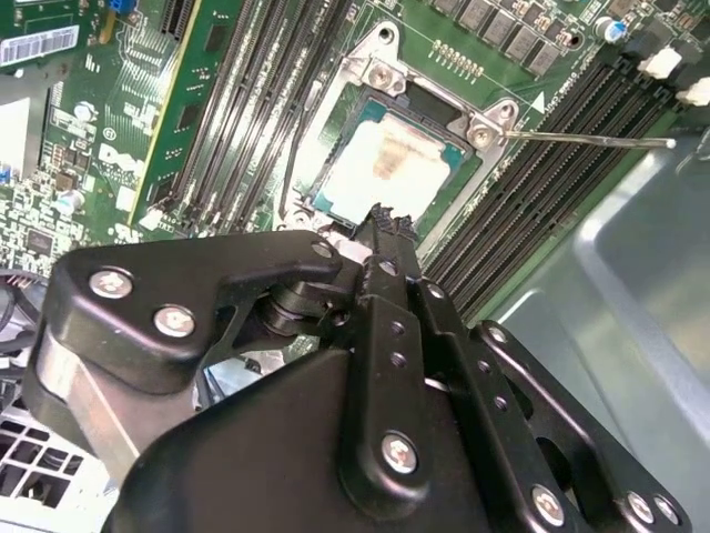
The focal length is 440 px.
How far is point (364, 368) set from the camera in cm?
7.6

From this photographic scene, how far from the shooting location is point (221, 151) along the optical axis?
0.603ft

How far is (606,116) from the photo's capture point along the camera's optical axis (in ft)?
0.568

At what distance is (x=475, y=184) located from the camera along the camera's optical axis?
191mm

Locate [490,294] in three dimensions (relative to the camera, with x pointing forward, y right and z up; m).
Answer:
(0.224, 0.070, -0.015)

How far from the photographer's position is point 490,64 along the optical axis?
0.164 meters

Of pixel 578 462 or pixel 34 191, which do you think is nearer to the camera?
pixel 578 462

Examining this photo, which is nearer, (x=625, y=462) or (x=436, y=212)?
(x=625, y=462)

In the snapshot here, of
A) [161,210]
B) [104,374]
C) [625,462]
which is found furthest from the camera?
[161,210]

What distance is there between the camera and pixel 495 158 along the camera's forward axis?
0.603ft

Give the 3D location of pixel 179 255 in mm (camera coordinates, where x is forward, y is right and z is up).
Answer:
(83, -33, 2)

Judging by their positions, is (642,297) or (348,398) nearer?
(348,398)

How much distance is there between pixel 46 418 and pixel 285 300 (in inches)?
2.03

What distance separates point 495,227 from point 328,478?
16.1cm

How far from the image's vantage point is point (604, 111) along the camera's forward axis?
0.561ft

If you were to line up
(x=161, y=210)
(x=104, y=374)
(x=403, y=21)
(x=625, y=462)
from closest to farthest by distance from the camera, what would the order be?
(x=104, y=374) → (x=625, y=462) → (x=403, y=21) → (x=161, y=210)

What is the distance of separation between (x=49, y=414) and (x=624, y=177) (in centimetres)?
21.4

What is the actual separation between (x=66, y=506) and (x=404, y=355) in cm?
23.0

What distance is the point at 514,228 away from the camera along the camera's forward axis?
204 millimetres

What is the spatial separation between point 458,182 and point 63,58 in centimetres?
15.2

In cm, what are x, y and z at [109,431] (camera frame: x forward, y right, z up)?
(6.2, -3.5, -2.4)

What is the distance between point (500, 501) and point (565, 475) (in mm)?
38

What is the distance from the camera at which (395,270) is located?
0.128 metres
